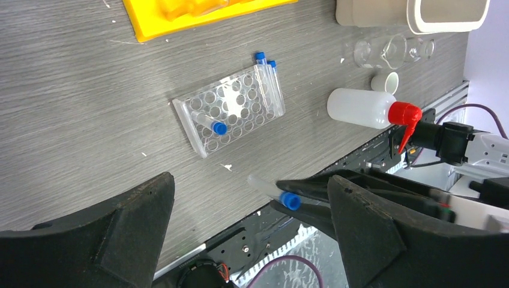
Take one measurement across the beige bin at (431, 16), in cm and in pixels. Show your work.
True size ≈ 22.4 cm
Opposite edges: (336, 17), (485, 17)
Size in pixels = 485 - 336 = 149 px
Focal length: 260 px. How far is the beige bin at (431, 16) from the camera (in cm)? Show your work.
Depth = focal length * true size / size in pixels = 260 * 22.4 / 149 = 39.1 cm
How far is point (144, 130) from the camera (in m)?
0.311
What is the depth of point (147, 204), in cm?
11.0
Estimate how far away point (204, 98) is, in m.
0.334
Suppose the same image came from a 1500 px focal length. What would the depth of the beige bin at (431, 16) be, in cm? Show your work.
Depth = focal length * true size / size in pixels = 1500 * 22.4 / 149 = 225.5 cm
